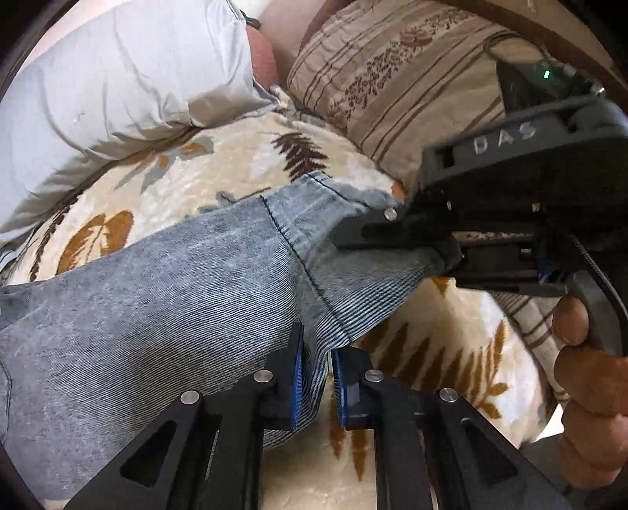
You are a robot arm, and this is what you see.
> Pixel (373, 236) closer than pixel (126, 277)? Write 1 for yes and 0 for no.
1
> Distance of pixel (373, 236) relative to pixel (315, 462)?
0.143 m
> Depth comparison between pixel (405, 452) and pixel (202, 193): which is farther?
pixel (202, 193)
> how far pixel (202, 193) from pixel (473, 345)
0.304 m
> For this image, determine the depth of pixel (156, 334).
0.145 m
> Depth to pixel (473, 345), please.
0.153 m
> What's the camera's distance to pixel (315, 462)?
0.116 m
